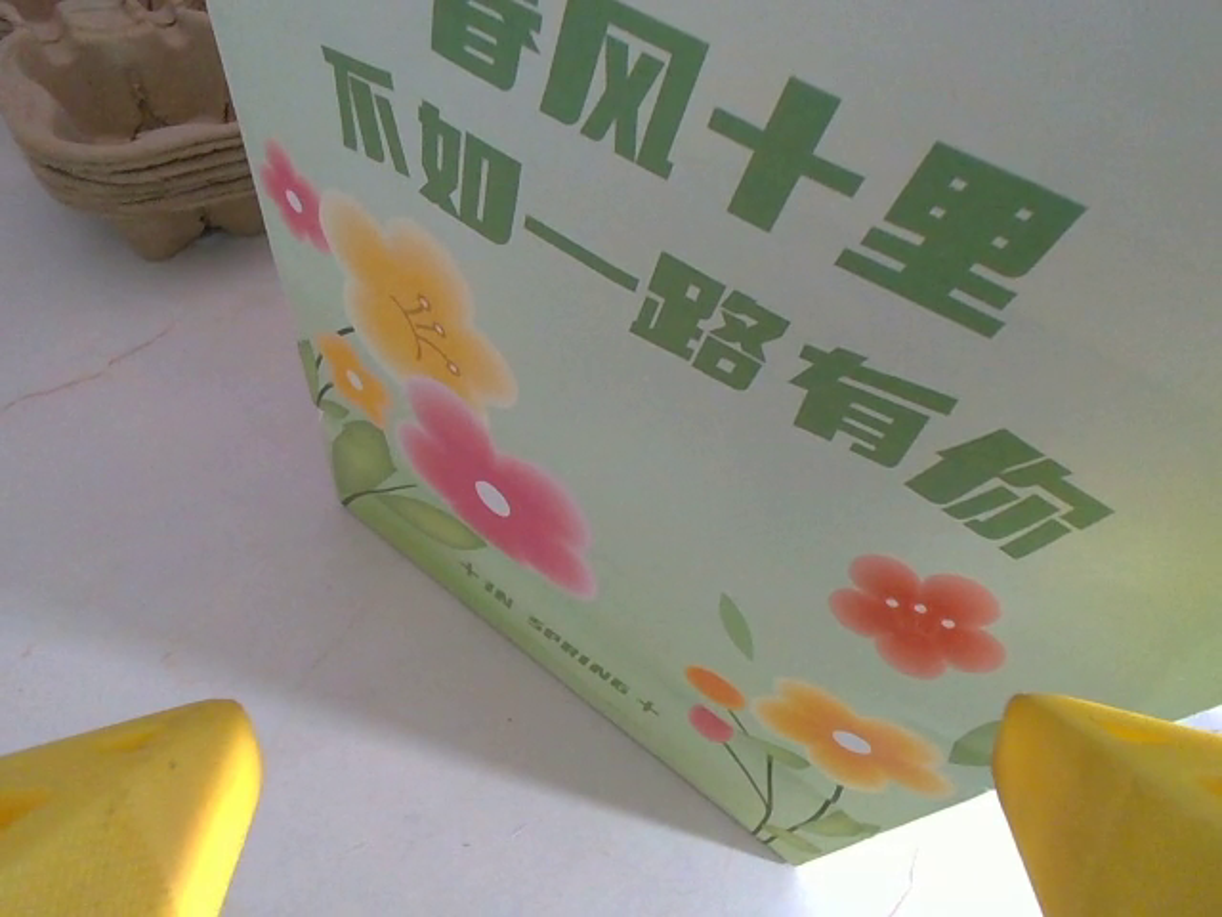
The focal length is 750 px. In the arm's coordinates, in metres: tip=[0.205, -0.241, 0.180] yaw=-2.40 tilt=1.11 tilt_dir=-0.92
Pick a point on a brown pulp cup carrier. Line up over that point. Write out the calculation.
Brown pulp cup carrier: pixel (117, 106)
Spot straight below the gripper: (523, 906)
Gap right in the picture ≈ -0.214 m
Gap up in the picture ≈ 0.307 m
Picture right, in the arm's axes = (cos(yaw), sin(yaw)) = (cos(-2.40), sin(-2.40)) = (-0.737, -0.675)
Picture up, in the arm's axes = (-sin(yaw), cos(yaw)) = (0.675, -0.737)
Move = gap right × picture right + gap up × picture up = -0.214 × (-0.737, -0.675) + 0.307 × (0.675, -0.737) = (0.365, -0.082) m
Goal = tip + move = (0.205, -0.241) + (0.365, -0.082) = (0.570, -0.323) m
Length of the move = √(0.365² + (-0.082)²) = 0.374 m
Lined up to begin with (within 0.02 m)? 0.374 ≥ 0.02, so no
